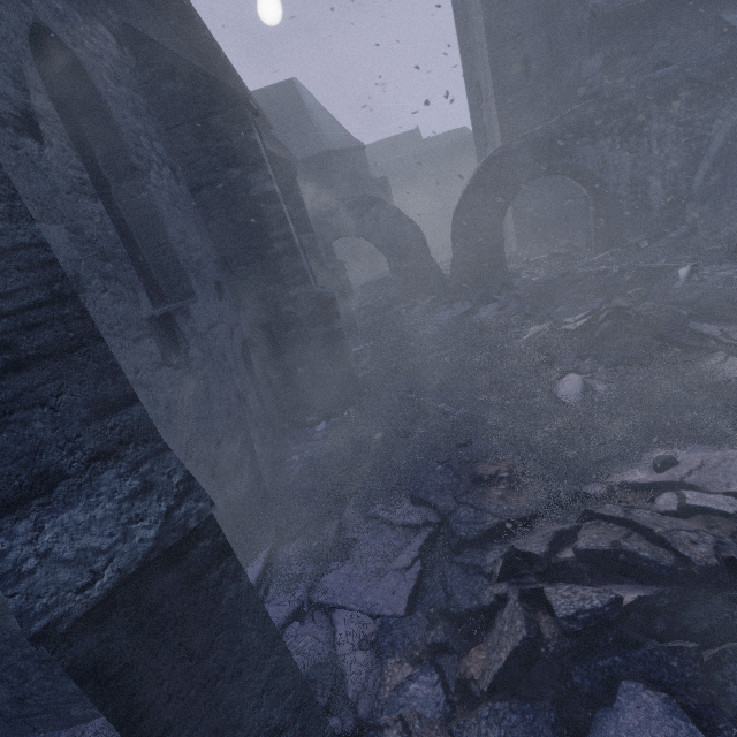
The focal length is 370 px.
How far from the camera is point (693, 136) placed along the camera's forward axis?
994 centimetres

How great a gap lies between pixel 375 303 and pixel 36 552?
40.1ft

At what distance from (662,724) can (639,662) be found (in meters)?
0.23

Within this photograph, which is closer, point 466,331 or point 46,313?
point 46,313

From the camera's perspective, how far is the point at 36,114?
115 inches

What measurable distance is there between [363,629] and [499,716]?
1116 millimetres

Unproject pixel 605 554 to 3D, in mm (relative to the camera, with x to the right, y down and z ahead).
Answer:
(1476, 1160, 2299)

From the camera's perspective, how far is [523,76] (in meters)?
14.7

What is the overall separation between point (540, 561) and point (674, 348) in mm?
4133

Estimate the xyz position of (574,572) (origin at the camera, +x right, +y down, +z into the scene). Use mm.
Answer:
(1311, 1303, 2350)

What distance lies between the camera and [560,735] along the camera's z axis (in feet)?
5.93

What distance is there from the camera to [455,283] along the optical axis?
1166 cm

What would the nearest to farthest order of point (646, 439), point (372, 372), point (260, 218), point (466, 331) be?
1. point (646, 439)
2. point (260, 218)
3. point (372, 372)
4. point (466, 331)

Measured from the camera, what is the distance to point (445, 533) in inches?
130

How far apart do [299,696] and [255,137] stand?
239 inches

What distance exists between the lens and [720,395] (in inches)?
148

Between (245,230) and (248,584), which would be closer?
(248,584)

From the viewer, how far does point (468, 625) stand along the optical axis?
8.11 feet

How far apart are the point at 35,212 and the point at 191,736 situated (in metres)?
3.30

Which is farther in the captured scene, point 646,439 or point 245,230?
point 245,230

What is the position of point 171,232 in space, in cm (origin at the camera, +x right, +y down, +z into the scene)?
(-241, -166, 450)

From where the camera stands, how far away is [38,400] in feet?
4.21

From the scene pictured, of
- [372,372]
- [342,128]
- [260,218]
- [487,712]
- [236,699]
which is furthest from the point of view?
[342,128]
